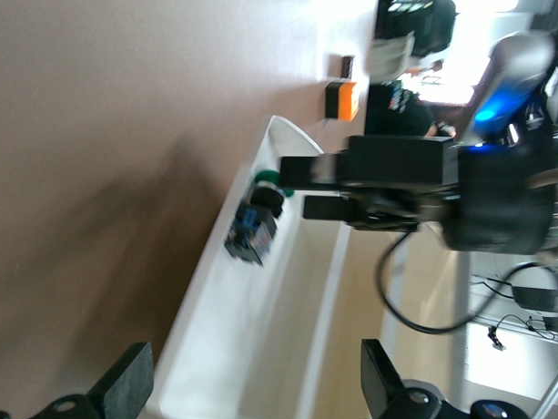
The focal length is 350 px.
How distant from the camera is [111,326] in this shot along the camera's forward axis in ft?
0.949

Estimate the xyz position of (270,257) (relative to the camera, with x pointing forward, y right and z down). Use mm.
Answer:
(396, -9, 54)

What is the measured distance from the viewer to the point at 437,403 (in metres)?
0.100

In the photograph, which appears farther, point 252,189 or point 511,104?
point 252,189

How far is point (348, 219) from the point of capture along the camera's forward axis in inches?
11.95

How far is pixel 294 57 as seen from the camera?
0.604 m

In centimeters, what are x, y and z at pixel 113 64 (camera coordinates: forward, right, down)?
(25.3, -11.8, -10.4)

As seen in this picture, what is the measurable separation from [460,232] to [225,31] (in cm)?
31.5

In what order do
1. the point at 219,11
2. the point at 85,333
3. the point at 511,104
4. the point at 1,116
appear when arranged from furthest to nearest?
the point at 219,11
the point at 85,333
the point at 511,104
the point at 1,116

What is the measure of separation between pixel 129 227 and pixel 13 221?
95 millimetres

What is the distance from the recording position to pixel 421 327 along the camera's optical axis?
0.318m

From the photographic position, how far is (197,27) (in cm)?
33.9

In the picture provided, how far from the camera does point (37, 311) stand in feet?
0.738

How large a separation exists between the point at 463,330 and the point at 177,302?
29.2 centimetres

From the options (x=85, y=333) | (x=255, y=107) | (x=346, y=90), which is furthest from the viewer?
(x=346, y=90)

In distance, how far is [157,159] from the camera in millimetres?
314

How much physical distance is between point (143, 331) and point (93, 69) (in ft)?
0.745

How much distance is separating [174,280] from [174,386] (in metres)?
0.148

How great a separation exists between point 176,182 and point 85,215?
0.106 metres

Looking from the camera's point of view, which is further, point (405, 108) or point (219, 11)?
point (405, 108)

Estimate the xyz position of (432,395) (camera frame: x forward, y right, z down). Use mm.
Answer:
(103, 46, 55)

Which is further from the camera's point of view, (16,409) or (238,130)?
(238,130)

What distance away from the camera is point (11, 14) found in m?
0.188
